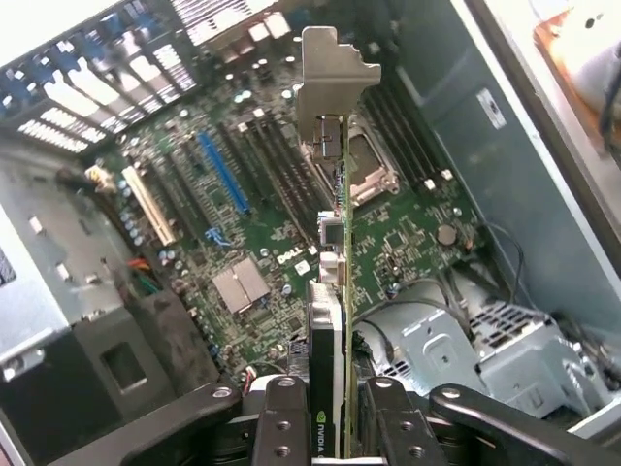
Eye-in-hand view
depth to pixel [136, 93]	34.2 centimeters.
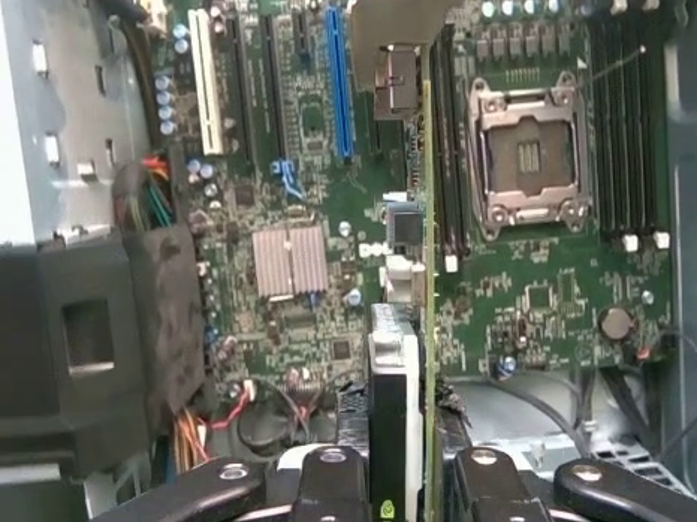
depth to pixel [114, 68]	32.8 centimeters.
